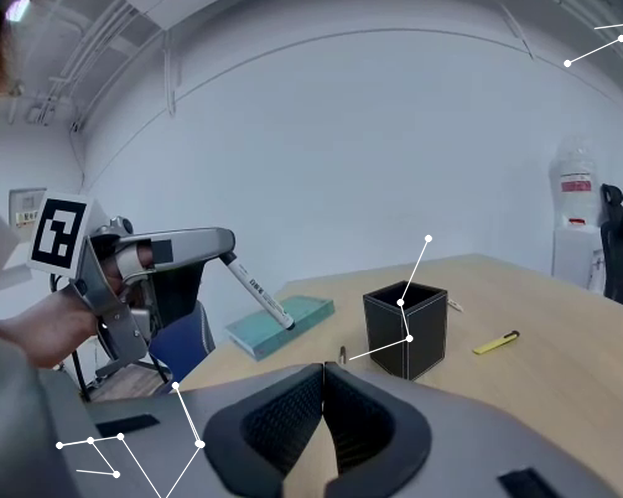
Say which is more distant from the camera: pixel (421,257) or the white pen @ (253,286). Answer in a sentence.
It would be pixel (421,257).
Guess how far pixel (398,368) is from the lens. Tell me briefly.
Roughly 202 mm from the viewpoint.
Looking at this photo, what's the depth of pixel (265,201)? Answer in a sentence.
Its depth is about 964 mm.
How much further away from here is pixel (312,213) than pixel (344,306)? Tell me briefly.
410 mm more distance.
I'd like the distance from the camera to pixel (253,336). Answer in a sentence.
The depth is 365 mm.
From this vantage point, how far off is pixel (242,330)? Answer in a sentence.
Its depth is about 405 mm.
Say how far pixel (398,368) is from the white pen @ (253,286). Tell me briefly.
Just about 211 mm.
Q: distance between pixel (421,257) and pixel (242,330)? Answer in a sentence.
The distance is about 841 mm.
